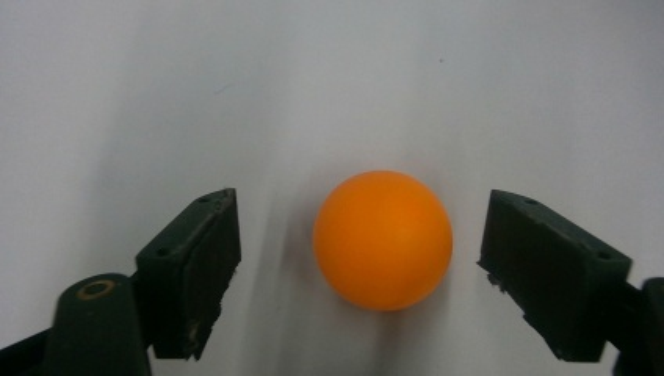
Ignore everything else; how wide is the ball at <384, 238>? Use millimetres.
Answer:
Close to 38 mm.
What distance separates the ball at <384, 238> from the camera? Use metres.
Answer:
The ball at <384, 238> sits about 0.09 m away.
